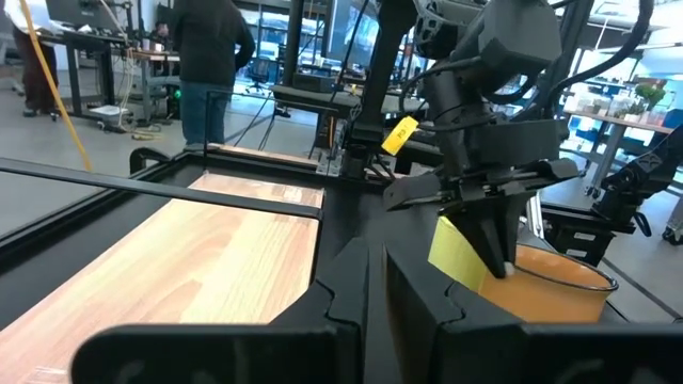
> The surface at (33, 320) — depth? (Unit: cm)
24.7
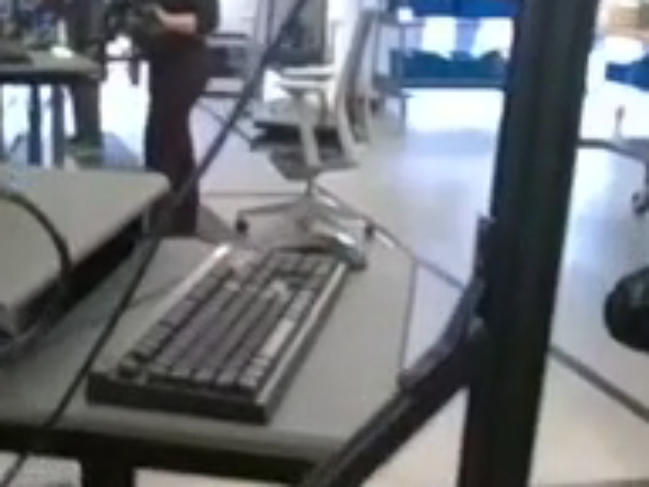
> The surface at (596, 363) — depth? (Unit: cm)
393.2
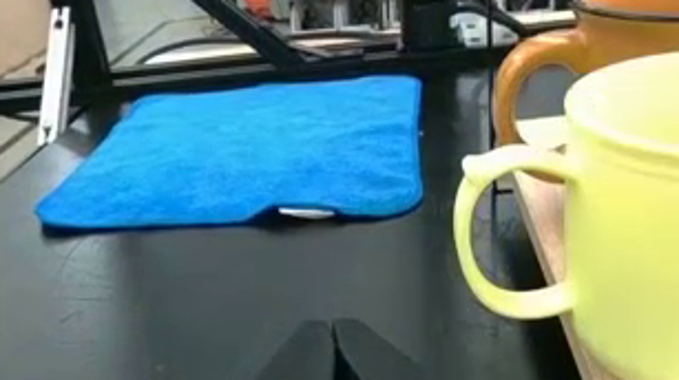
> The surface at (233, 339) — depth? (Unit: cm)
35.1
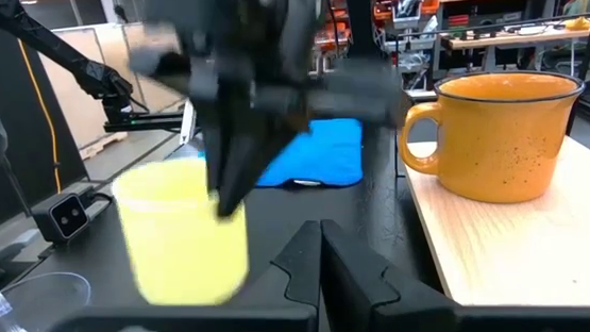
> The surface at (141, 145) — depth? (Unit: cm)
343.0
